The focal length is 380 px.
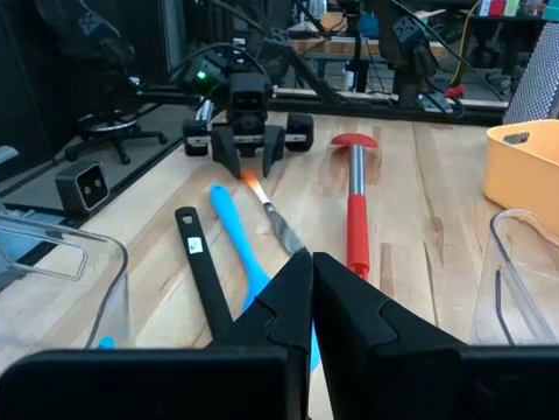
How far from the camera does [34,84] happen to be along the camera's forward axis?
7.513 feet

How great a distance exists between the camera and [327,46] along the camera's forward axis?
159.9cm

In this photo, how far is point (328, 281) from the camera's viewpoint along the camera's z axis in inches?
3.35

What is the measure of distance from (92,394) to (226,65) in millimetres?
579

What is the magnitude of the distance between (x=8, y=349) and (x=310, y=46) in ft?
5.222

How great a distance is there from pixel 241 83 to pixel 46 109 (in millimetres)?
2410

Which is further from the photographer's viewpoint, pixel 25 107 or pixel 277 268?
pixel 25 107

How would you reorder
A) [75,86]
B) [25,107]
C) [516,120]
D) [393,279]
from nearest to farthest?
[393,279] → [516,120] → [25,107] → [75,86]

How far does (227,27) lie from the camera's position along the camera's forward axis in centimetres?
69.6

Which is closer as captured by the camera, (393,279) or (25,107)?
(393,279)

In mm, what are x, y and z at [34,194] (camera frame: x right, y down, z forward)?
(-1392, -90, 2158)

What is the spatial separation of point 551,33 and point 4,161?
97.5cm

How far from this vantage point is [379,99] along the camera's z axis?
762 mm

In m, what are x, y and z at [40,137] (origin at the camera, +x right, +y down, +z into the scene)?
(-1.513, -0.461, 2.400)

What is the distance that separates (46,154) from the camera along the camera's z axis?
2.462m

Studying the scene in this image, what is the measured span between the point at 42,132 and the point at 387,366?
2.846 metres

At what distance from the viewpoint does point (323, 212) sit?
0.436m

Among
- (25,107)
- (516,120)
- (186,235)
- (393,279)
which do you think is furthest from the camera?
(25,107)

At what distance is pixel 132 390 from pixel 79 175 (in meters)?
0.420

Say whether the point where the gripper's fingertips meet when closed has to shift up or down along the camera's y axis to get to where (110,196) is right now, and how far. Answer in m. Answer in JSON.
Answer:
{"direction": "up", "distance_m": 0.034}

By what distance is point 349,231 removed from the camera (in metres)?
0.381

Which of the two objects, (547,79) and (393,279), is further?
(547,79)

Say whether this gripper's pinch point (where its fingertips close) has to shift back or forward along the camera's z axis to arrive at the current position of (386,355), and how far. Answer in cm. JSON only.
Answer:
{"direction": "back", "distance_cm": 5.5}

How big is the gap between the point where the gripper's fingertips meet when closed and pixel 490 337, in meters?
0.240

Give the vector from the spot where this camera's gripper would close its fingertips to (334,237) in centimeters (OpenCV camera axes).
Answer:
(4.6, 1.1, 28.6)

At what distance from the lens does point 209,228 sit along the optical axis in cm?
41.0

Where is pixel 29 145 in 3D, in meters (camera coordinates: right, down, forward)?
(-1.537, -0.398, 2.334)
